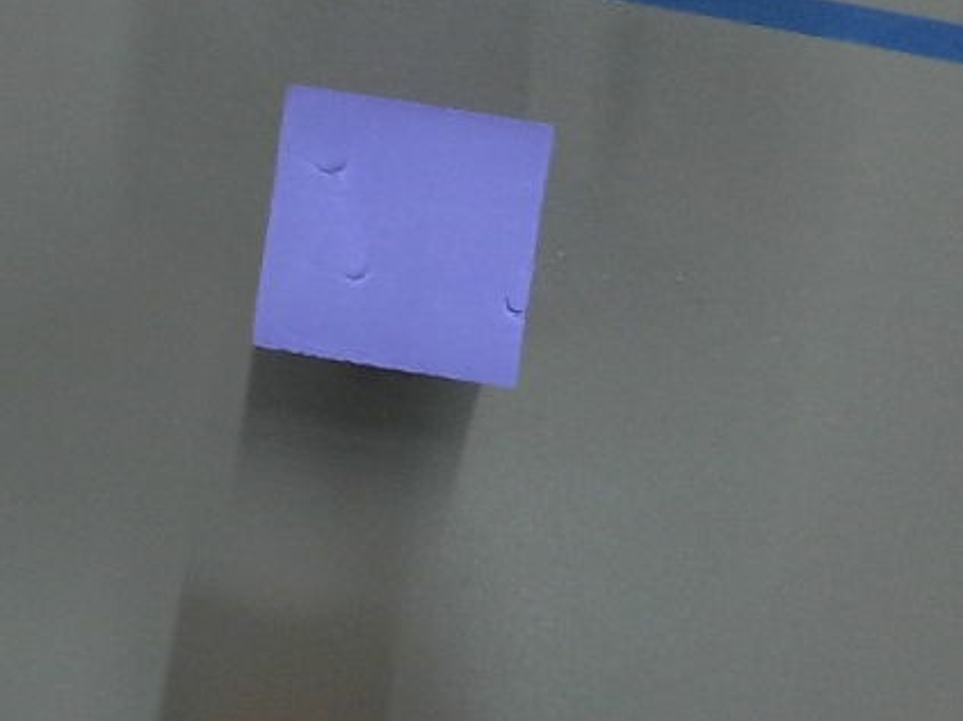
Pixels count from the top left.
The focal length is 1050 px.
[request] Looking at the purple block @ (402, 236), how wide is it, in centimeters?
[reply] ~6.0 centimeters
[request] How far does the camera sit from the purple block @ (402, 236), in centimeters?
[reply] ~23.8 centimeters
